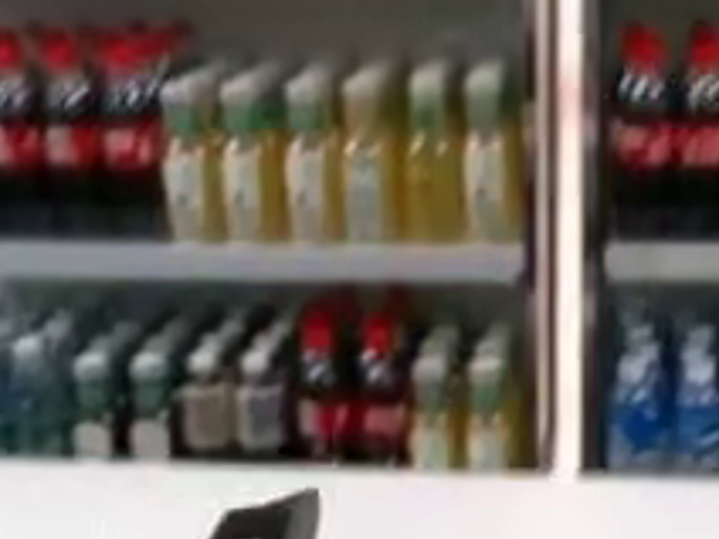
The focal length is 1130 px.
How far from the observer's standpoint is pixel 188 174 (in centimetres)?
143.3

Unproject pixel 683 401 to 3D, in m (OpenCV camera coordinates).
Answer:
(0.398, 0.162, 1.334)

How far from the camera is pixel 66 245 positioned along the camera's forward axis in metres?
1.452

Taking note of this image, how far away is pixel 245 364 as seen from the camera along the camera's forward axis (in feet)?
4.854

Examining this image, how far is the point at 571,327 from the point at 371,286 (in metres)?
0.421

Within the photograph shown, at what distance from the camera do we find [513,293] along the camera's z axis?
156.2 centimetres

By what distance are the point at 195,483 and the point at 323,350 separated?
894mm

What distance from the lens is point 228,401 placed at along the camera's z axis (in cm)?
146.6

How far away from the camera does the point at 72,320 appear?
1.644 meters

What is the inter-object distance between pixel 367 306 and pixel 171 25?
0.489 m

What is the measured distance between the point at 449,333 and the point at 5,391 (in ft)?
1.882

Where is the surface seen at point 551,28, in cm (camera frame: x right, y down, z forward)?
(20.6, -25.4, 119.3)

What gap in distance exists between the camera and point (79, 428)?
60.22 inches

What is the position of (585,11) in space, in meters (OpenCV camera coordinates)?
(0.243, -0.275, 1.199)

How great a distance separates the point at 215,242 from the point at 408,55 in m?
0.432

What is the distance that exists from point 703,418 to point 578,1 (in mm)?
522

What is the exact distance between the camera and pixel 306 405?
1.452m

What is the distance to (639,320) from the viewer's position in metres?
1.521
